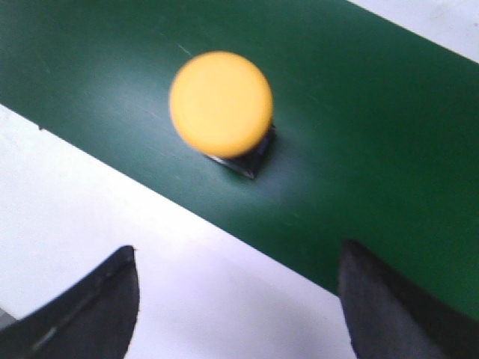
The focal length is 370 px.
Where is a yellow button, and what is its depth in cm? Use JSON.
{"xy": [220, 93], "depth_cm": 11.3}
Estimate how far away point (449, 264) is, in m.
0.196
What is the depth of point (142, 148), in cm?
21.2
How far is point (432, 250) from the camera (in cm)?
19.7
